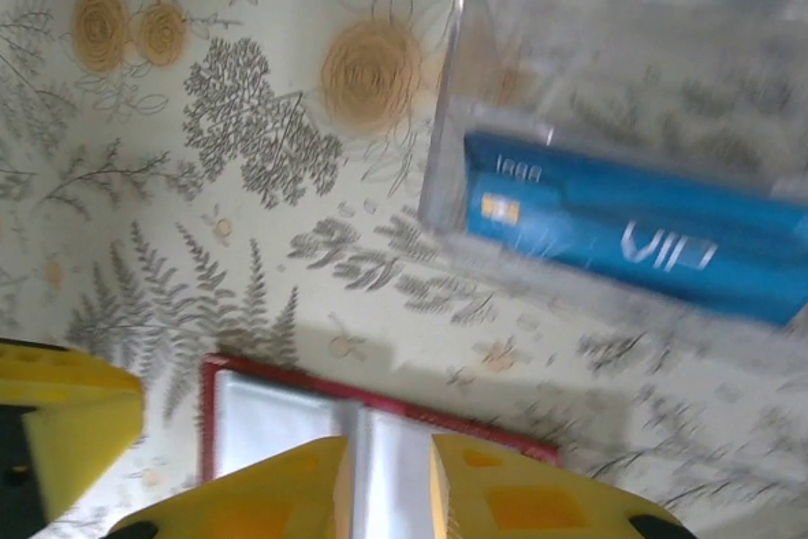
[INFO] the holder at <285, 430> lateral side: Left.
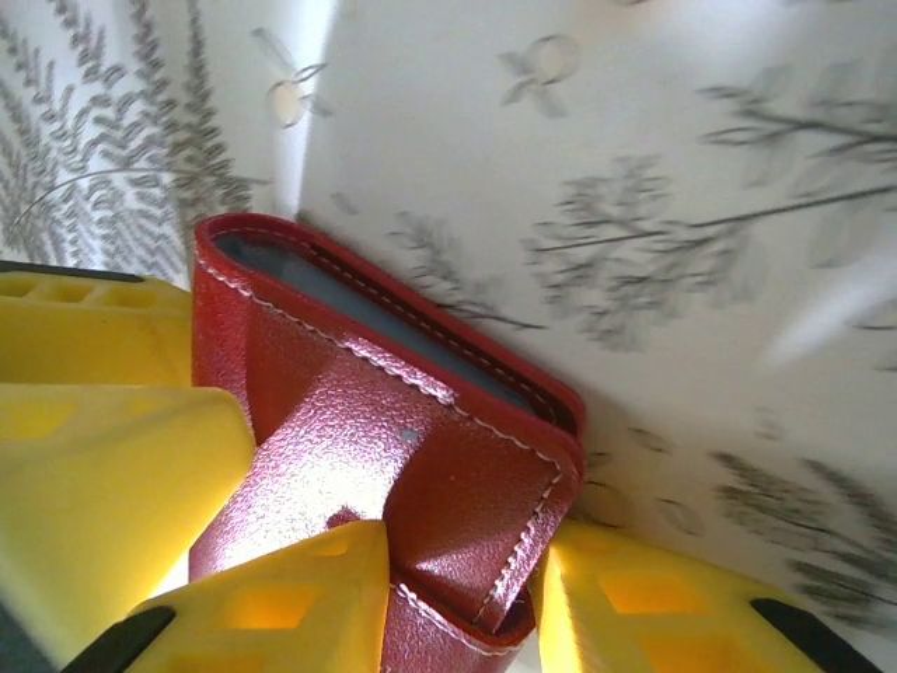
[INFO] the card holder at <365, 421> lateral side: Left.
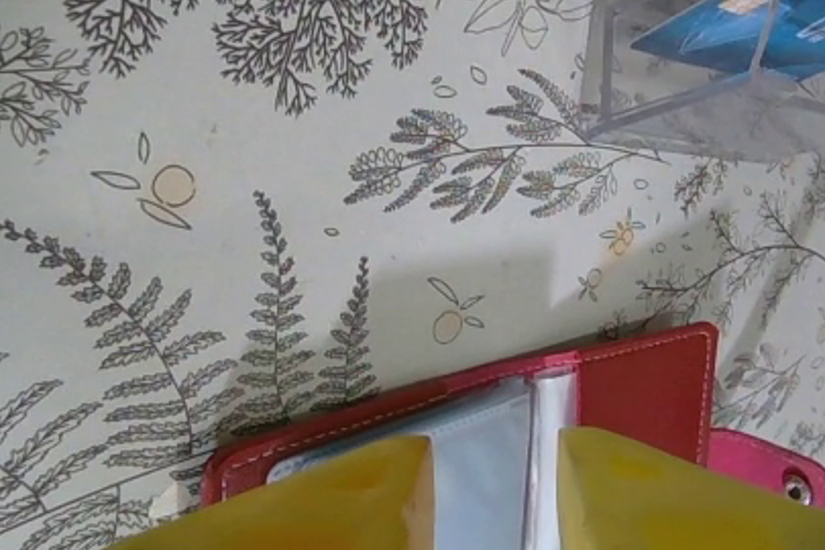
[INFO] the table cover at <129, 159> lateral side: Left.
